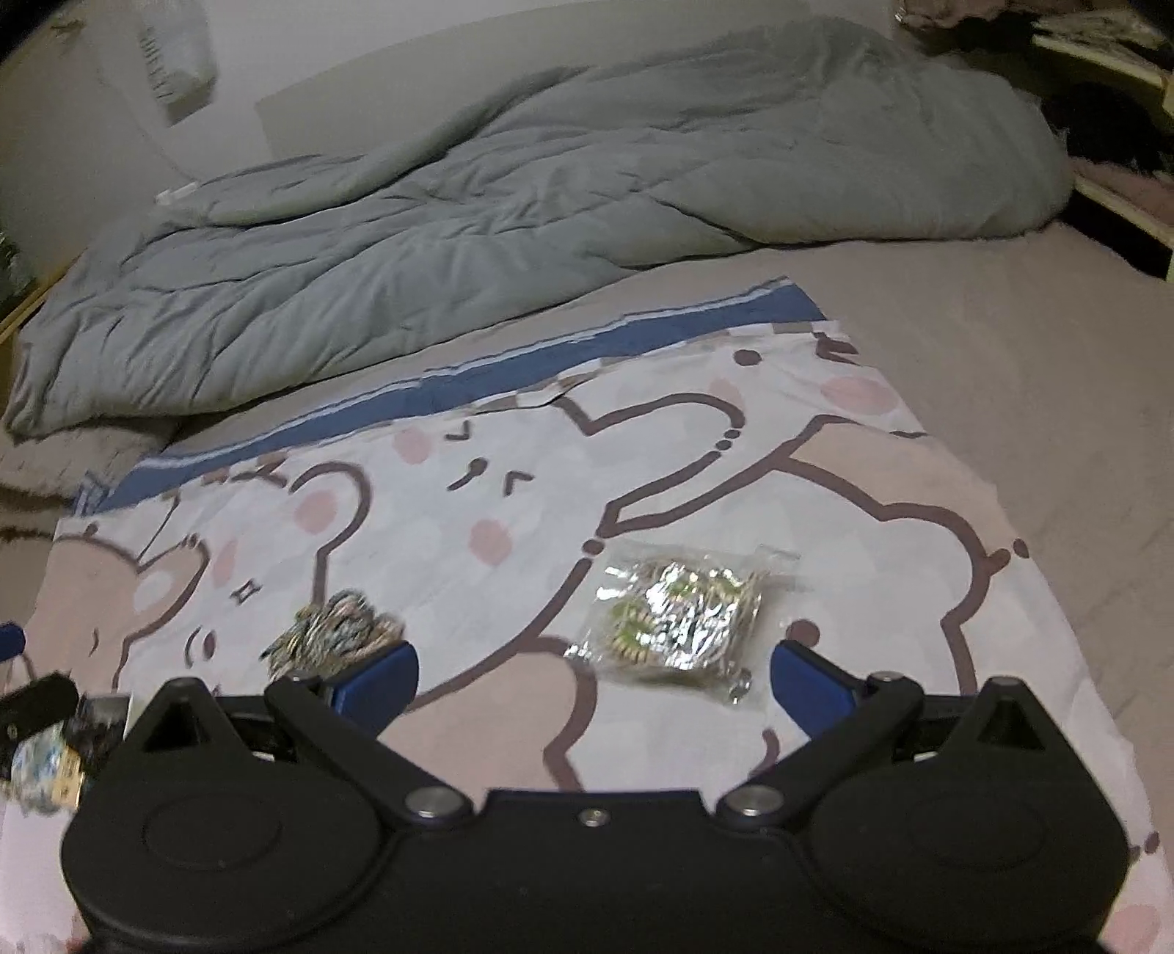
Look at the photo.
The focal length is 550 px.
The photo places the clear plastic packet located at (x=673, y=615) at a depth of 0.282 m.
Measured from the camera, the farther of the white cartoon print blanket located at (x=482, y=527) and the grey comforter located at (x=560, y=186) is the grey comforter.
